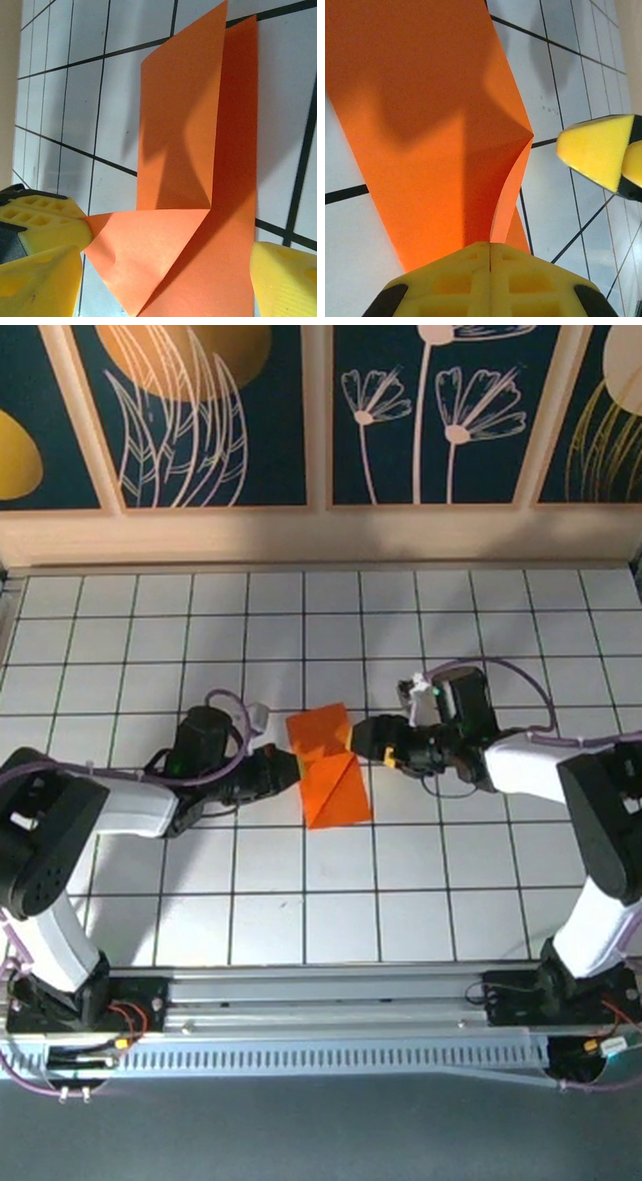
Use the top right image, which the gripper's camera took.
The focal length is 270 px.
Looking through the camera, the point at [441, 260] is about 3 inches away.
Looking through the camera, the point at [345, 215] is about 4 inches away.
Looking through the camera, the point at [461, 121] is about 6 inches away.
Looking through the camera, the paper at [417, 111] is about 5 inches away.
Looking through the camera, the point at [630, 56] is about 24 inches away.
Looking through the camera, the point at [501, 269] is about 3 inches away.
